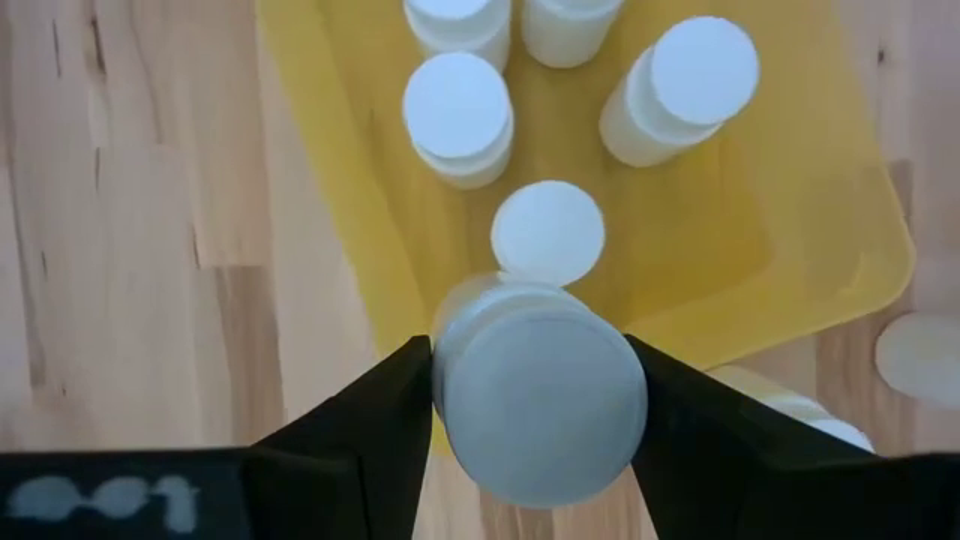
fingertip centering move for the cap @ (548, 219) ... 0.4 inches to the right, 0.7 inches up.
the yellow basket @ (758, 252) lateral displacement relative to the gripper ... 4.8 inches to the right.
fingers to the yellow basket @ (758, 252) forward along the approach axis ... 5.0 inches.
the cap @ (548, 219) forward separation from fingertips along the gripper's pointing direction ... 2.5 inches.
